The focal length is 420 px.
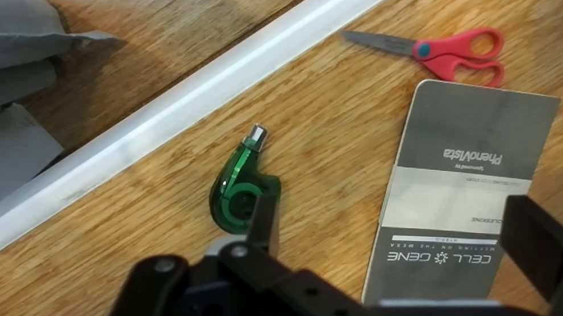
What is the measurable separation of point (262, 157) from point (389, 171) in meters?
0.10

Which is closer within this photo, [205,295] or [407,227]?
[205,295]

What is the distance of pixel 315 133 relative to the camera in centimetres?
31.4

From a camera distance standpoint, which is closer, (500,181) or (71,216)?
(71,216)

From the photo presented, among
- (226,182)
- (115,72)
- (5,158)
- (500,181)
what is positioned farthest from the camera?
(115,72)

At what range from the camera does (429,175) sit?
32.9 centimetres

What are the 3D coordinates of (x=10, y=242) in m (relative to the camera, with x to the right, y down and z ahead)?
(-0.197, 0.062, 0.319)

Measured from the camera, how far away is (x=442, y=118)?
0.31 meters

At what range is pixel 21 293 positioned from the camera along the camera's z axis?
0.33 meters

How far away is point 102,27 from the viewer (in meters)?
0.97

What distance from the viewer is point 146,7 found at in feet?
3.16

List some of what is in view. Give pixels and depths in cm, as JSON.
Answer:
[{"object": "scissors", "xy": [451, 57], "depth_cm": 30.2}, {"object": "green dispenser", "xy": [238, 183], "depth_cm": 30.1}]

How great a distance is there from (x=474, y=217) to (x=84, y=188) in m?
0.31

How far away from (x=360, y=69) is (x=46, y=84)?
762mm

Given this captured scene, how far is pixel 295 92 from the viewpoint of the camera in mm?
302

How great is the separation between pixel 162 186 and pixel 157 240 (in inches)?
1.79

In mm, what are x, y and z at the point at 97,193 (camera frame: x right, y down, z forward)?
(-131, 25, 308)

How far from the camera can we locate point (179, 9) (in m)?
0.97
